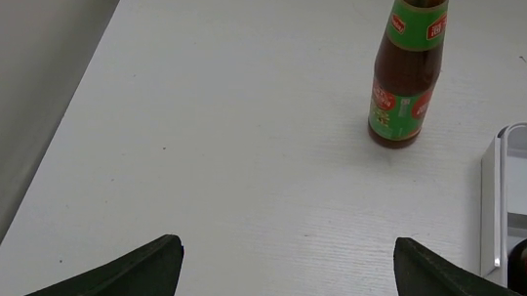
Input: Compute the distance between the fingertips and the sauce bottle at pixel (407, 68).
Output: 19.9 centimeters
